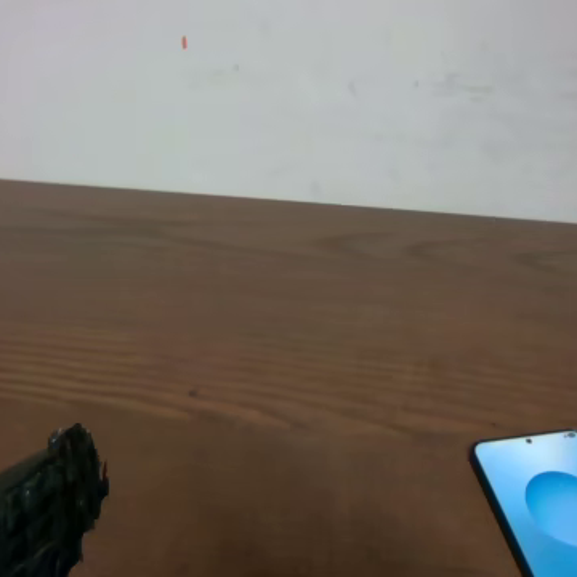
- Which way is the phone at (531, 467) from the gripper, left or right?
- Right.
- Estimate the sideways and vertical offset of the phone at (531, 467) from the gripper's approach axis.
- Right: 0.107 meters, down: 0.151 meters.
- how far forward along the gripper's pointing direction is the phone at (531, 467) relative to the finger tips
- 0.153 meters.
